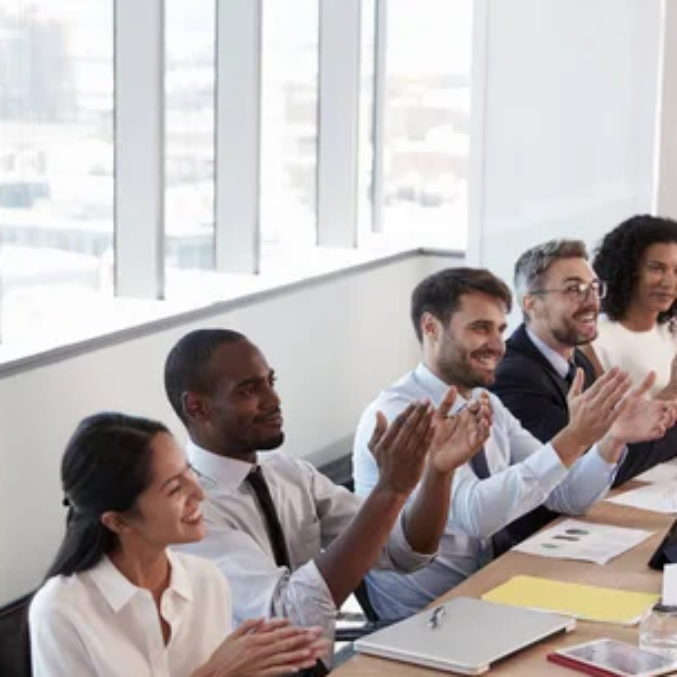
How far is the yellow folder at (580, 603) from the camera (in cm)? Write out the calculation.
Endpoints: (492, 589), (648, 611)
True span: about 31.8 cm
Apparent span = sqrt((648 - 492)^2 + (611 - 589)^2) = 158 px
Focal length: about 1760 px
Depth = focal length * true span / apparent span = 1760 * 31.8 / 158 = 354.2 cm
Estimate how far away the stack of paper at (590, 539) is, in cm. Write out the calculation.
Endpoints: (513, 548), (650, 534)
True span: about 31.8 cm
Apparent span = sqrt((650 - 513)^2 + (548 - 534)^2) = 138 px
Depth = focal length * true span / apparent span = 1760 * 31.8 / 138 = 405.6 cm
